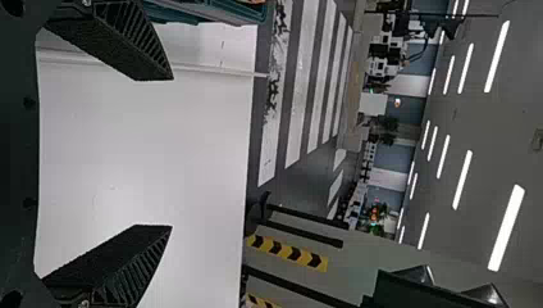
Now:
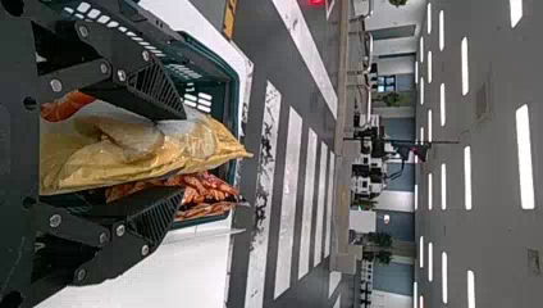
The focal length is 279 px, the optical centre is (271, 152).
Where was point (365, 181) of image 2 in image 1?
[381, 63]
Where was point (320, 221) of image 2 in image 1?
[331, 101]
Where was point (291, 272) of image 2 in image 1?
[301, 147]
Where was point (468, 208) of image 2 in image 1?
[486, 91]
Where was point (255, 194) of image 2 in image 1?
[268, 67]
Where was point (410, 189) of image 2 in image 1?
[427, 73]
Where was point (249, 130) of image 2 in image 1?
out of view
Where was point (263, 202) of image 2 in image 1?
[276, 76]
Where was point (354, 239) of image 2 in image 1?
[362, 121]
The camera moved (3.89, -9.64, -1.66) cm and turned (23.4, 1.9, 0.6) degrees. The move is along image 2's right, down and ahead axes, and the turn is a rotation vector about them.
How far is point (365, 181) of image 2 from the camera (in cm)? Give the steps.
In image 1: (381, 63)
Lens distortion: small
With the camera's turn undone = (381, 63) rotated by (-23.4, -1.9, -0.6) degrees = (366, 179)
Shift in y = 179 − 181 = -2 px, too small to triangulate
Depth by eye ≈ 882.0 cm
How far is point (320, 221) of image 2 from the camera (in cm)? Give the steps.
In image 1: (331, 101)
Lens distortion: small
With the camera's turn undone = (331, 101) rotated by (-23.4, -1.9, -0.6) degrees = (322, 216)
Shift in y = 216 − 221 = -5 px, too small to triangulate
Depth by eye ≈ 521.4 cm
